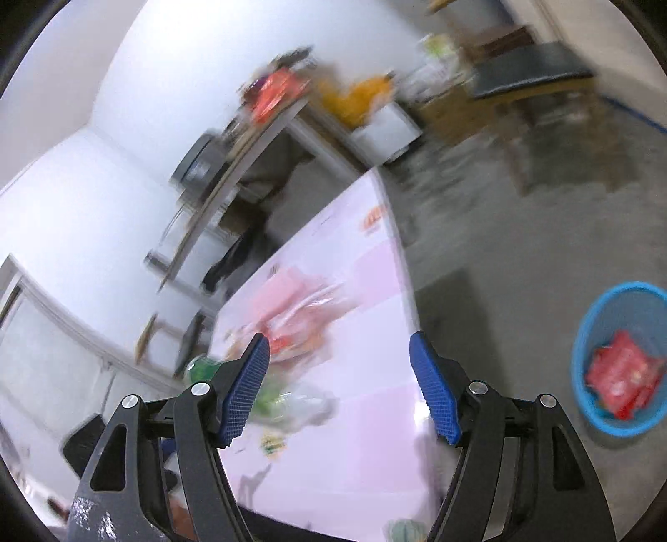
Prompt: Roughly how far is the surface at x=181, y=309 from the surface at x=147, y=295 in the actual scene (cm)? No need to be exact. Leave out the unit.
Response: 31

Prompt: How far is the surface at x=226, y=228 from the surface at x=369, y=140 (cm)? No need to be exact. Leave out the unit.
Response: 128

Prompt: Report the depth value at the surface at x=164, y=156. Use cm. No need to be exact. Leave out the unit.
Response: 186

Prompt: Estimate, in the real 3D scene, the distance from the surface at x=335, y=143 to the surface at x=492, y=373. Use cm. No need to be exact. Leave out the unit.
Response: 148

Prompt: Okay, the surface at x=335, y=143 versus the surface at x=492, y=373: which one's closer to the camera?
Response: surface at x=492, y=373

